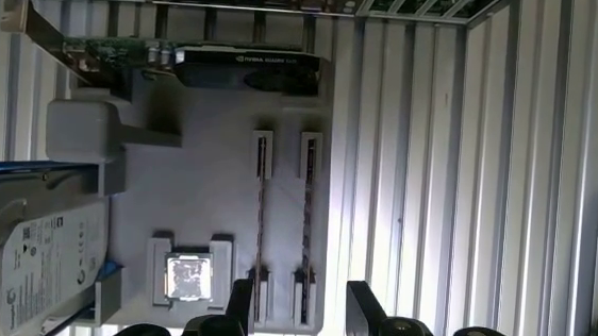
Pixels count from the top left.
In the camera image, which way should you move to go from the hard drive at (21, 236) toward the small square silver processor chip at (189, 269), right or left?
Right.
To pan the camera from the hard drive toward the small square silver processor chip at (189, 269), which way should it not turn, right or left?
Left.
